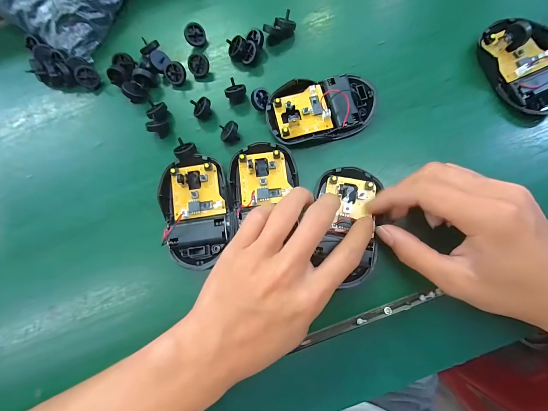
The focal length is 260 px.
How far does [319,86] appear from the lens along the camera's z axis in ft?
0.79

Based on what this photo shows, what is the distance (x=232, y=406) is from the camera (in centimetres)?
21.1

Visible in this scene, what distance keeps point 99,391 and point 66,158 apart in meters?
0.20

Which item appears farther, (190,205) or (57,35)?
(57,35)

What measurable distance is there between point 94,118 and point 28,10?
0.11m

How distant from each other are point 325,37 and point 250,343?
28.2 cm

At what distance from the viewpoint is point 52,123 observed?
0.845 feet

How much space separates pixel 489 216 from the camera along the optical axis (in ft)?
0.49

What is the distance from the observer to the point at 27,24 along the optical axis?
0.833 feet

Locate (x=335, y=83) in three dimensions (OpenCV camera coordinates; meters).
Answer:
(0.055, -0.109, 0.231)

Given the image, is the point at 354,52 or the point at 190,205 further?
the point at 354,52

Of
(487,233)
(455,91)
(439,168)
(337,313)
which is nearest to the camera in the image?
(487,233)

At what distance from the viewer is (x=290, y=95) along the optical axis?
23.9 centimetres

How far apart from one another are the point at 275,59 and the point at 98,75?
0.18 m

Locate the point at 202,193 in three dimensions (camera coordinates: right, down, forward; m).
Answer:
(-0.063, -0.010, 0.227)

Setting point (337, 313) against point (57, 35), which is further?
point (57, 35)

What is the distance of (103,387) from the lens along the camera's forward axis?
16.2cm

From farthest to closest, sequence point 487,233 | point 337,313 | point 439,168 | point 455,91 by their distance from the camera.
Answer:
point 455,91 > point 337,313 > point 439,168 > point 487,233

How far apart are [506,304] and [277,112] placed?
0.22 m

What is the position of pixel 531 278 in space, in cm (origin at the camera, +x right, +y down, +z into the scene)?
(14.5, 4.1, 14.6)

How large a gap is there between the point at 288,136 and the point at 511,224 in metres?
0.17

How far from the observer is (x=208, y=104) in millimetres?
234

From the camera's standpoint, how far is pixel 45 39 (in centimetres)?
25.6
